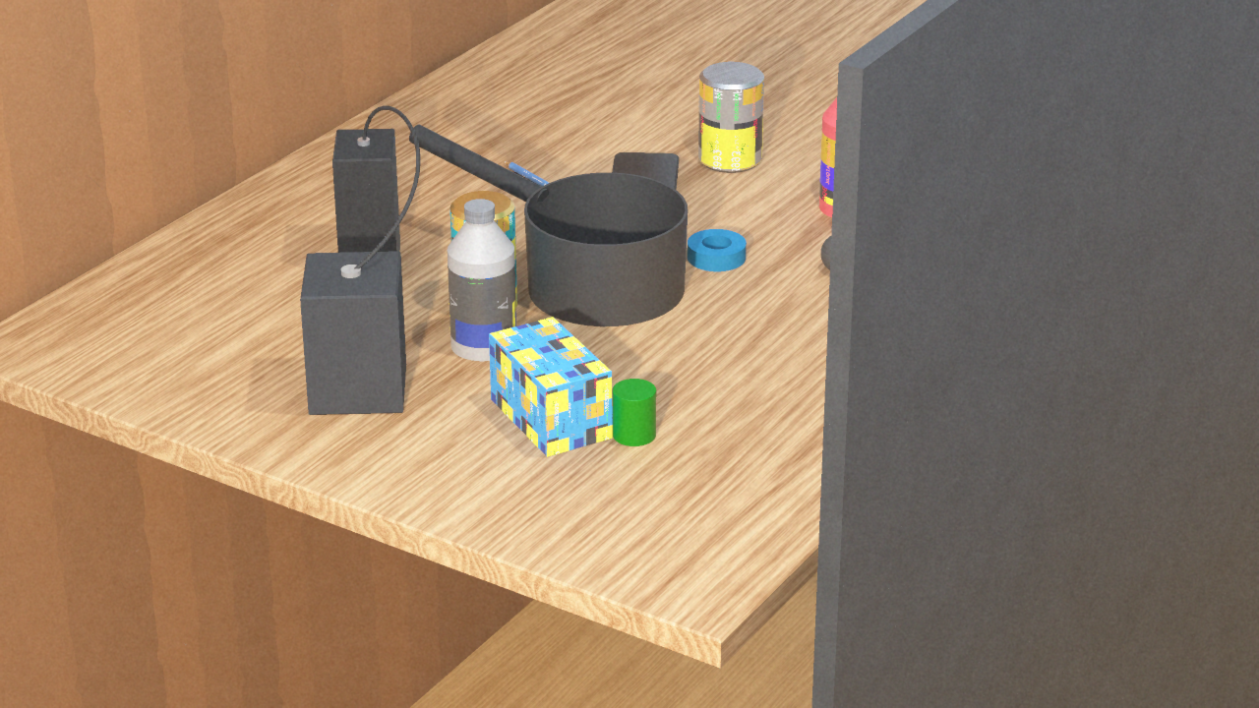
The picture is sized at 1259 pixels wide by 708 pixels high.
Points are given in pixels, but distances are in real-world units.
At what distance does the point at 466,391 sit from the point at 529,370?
0.133m

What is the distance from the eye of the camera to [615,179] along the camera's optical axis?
2797mm

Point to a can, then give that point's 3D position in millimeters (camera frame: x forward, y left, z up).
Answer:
[731,117], at (2974, -115, 268)

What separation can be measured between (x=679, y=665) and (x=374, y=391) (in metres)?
1.317

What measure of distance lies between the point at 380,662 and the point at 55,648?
688 millimetres

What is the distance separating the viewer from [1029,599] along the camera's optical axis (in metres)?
2.538

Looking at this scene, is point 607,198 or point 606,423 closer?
point 606,423

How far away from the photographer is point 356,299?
8.151 ft

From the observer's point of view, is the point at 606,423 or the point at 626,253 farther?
the point at 626,253

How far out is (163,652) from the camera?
3.130 metres

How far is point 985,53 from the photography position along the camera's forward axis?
2075mm

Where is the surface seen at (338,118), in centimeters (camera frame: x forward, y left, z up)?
(314.4, 34.8, 28.2)

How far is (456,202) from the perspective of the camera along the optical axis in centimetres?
267.6

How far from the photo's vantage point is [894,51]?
1926 millimetres

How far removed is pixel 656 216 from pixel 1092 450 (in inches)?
21.07

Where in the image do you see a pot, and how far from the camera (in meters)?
(591, 217), 2.817 meters

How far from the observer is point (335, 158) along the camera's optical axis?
8.929 feet

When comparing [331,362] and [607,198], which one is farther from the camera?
[607,198]

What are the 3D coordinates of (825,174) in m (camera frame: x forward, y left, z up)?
(2.898, -0.217, 0.198)
